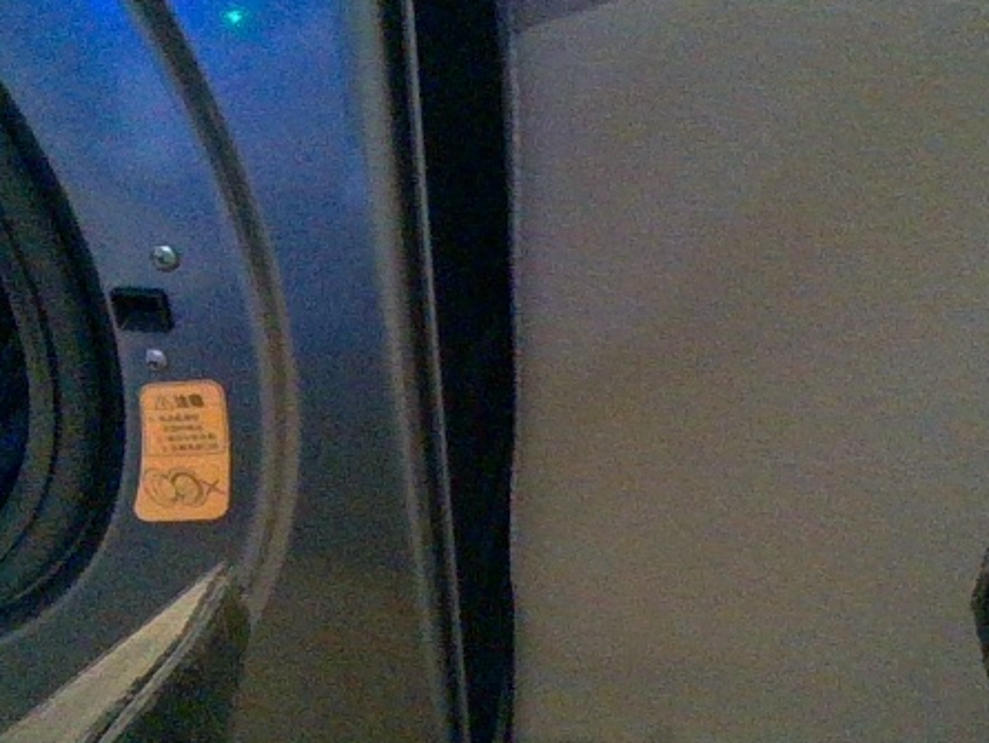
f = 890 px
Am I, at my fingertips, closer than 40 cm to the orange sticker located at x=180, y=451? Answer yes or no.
yes
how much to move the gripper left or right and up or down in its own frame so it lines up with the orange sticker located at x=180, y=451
11.7 cm to the left and 9.3 cm down
